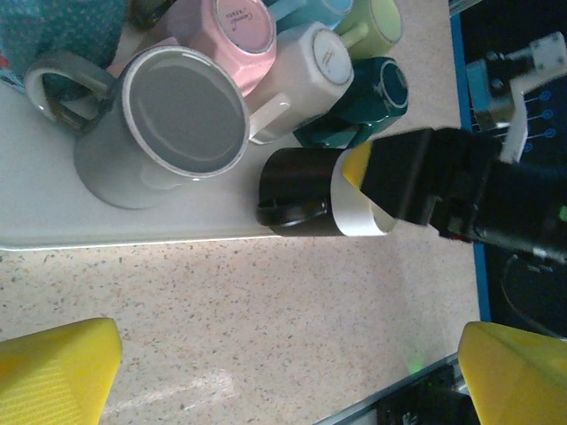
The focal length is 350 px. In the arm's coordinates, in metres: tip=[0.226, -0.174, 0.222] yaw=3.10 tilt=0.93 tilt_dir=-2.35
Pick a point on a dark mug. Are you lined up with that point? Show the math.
Dark mug: pixel (307, 199)
Spot straight below the gripper: (95, 293)
Error right in the image ≈ 0.124 m
Error up in the image ≈ 0.073 m
Image right, in the arm's axes = (cos(yaw), sin(yaw)) = (cos(3.10), sin(3.10)) = (-0.999, 0.042)
Image up, in the arm's axes = (-sin(yaw), cos(yaw)) = (-0.042, -0.999)
Move = error right × image right + error up × image up = 0.124 × (-0.999, 0.042) + 0.073 × (-0.042, -0.999) = (-0.127, -0.068) m
New position = tip + move = (0.226, -0.174) + (-0.127, -0.068) = (0.099, -0.242) m
Length of the move = √((-0.127)² + (-0.068)²) = 0.144 m
Lined up (within 0.02 m)? 0.144 ≥ 0.02, so no
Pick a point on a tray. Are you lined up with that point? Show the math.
Tray: pixel (48, 212)
Spot straight below the gripper: (95, 293)
Error right in the image ≈ -0.035 m
Error up in the image ≈ 0.057 m
Image right, in the arm's axes = (cos(yaw), sin(yaw)) = (cos(3.10), sin(3.10)) = (-0.999, 0.042)
Image up, in the arm's axes = (-sin(yaw), cos(yaw)) = (-0.042, -0.999)
Move = error right × image right + error up × image up = -0.035 × (-0.999, 0.042) + 0.057 × (-0.042, -0.999) = (0.033, -0.058) m
New position = tip + move = (0.226, -0.174) + (0.033, -0.058) = (0.259, -0.232) m
Length of the move = √(0.033² + (-0.058)²) = 0.067 m
Lined up (within 0.02 m)? 0.067 ≥ 0.02, so no
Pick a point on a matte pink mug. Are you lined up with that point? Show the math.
Matte pink mug: pixel (233, 31)
Spot straight below the gripper: (95, 293)
Error right in the image ≈ 0.038 m
Error up in the image ≈ 0.167 m
Image right, in the arm's axes = (cos(yaw), sin(yaw)) = (cos(3.10), sin(3.10)) = (-0.999, 0.042)
Image up, in the arm's axes = (-sin(yaw), cos(yaw)) = (-0.042, -0.999)
Move = error right × image right + error up × image up = 0.038 × (-0.999, 0.042) + 0.167 × (-0.042, -0.999) = (-0.045, -0.165) m
New position = tip + move = (0.226, -0.174) + (-0.045, -0.165) = (0.181, -0.339) m
Length of the move = √((-0.045)² + (-0.165)²) = 0.171 m
Lined up (within 0.02 m)? 0.171 ≥ 0.02, so no
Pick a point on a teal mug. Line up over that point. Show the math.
Teal mug: pixel (373, 104)
Spot straight below the gripper: (95, 293)
Error right in the image ≈ 0.194 m
Error up in the image ≈ 0.171 m
Image right, in the arm's axes = (cos(yaw), sin(yaw)) = (cos(3.10), sin(3.10)) = (-0.999, 0.042)
Image up, in the arm's axes = (-sin(yaw), cos(yaw)) = (-0.042, -0.999)
Move = error right × image right + error up × image up = 0.194 × (-0.999, 0.042) + 0.171 × (-0.042, -0.999) = (-0.201, -0.163) m
New position = tip + move = (0.226, -0.174) + (-0.201, -0.163) = (0.025, -0.337) m
Length of the move = √((-0.201)² + (-0.163)²) = 0.259 m
Already lined up (within 0.02 m)? 0.259 ≥ 0.02, so no
